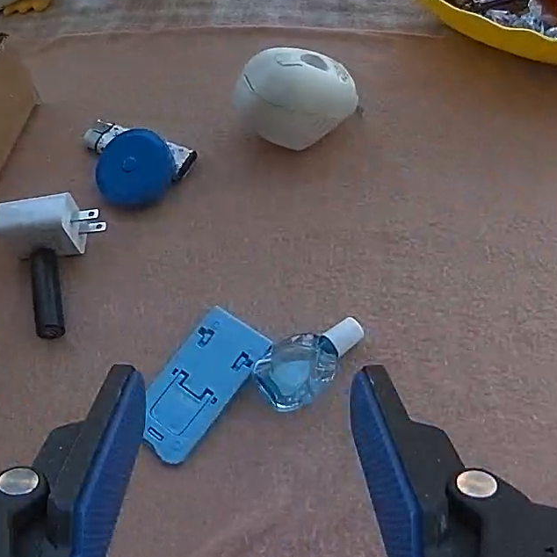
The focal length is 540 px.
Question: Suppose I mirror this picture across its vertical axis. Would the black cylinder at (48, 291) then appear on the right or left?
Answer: Right

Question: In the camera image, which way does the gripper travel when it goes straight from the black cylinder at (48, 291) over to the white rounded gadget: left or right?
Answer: Right

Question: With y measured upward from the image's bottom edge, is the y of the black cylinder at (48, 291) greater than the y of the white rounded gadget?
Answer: No

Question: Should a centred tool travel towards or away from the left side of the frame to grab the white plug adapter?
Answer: Towards

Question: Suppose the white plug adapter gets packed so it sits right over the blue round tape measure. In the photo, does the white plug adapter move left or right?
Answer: Right

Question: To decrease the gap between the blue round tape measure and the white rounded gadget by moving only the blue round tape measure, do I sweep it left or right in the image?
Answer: Right

